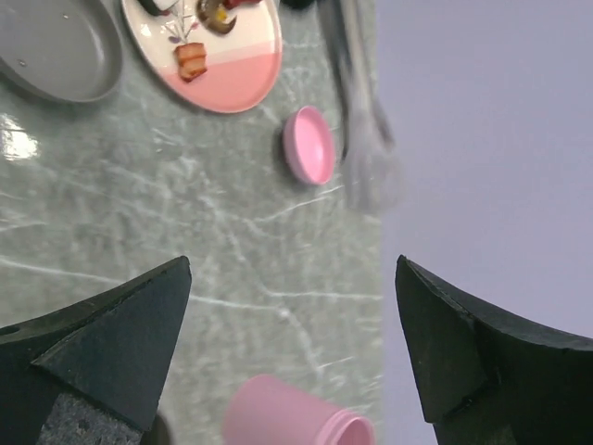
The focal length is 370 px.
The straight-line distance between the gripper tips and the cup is 345 millimeters.
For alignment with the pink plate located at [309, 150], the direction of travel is right.
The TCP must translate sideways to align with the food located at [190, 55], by 118 millimeters to the left.
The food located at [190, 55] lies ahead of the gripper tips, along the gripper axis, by 301 millimeters.
